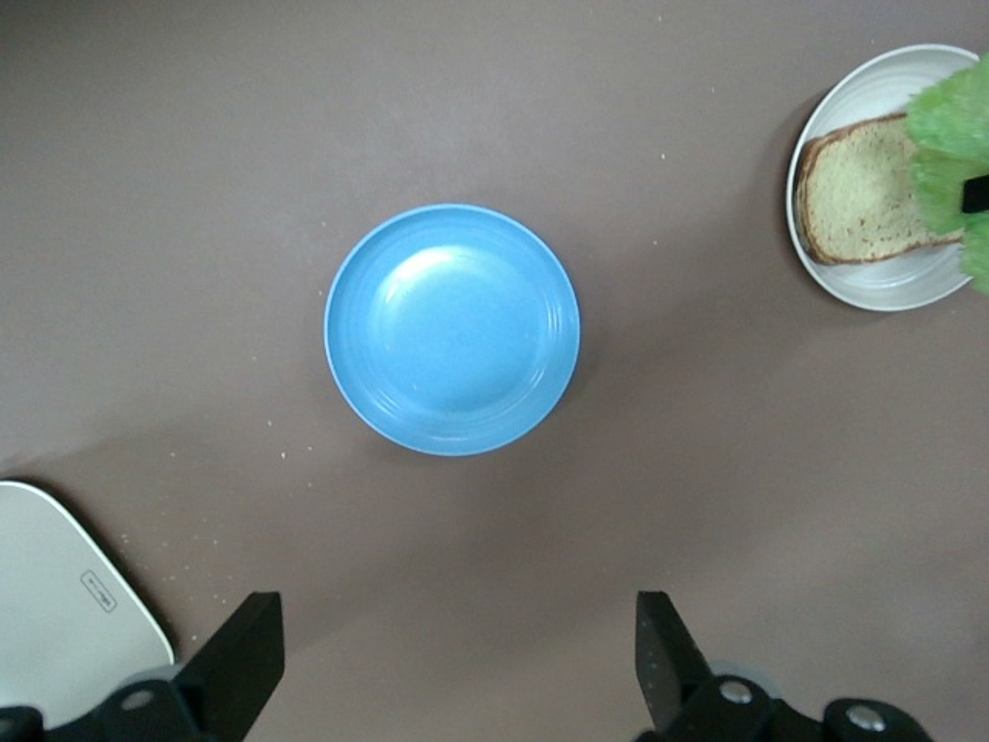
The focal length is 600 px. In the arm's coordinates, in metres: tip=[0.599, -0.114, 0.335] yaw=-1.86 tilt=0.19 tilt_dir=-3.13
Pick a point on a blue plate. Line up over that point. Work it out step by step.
Blue plate: pixel (455, 317)
Spot straight below the gripper: (462, 343)
Error right in the picture ≈ -0.005 m
Error up in the picture ≈ 0.021 m
Picture right, in the arm's axes = (cos(yaw), sin(yaw)) = (cos(-1.86), sin(-1.86)) = (-0.285, -0.958)
Picture up, in the arm's axes = (-sin(yaw), cos(yaw)) = (0.958, -0.285)
Move = error right · picture right + error up · picture up = -0.005 · (-0.285, -0.958) + 0.021 · (0.958, -0.285) = (0.022, -0.001) m
New position = tip + move = (0.599, -0.114) + (0.022, -0.001) = (0.621, -0.115) m
Distance to move = √(0.022² + (-0.001)²) = 0.022 m
Lined up before the move (within 0.02 m)? 0.022 ≥ 0.02, so no
